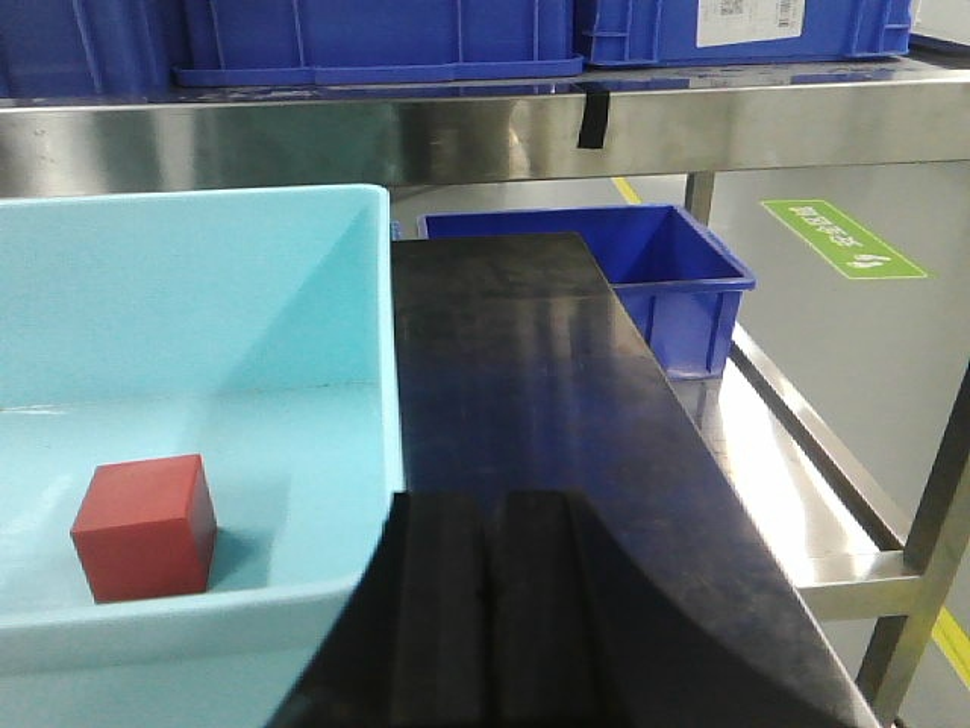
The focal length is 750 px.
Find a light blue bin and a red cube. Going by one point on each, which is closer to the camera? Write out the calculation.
Light blue bin: pixel (217, 325), depth ≈ 34.9 cm
Red cube: pixel (143, 531), depth ≈ 24.5 cm
Comparison: 24.5 < 34.9
Closer: red cube
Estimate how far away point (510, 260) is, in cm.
52.6
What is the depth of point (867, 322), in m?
2.15
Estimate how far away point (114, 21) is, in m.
0.54
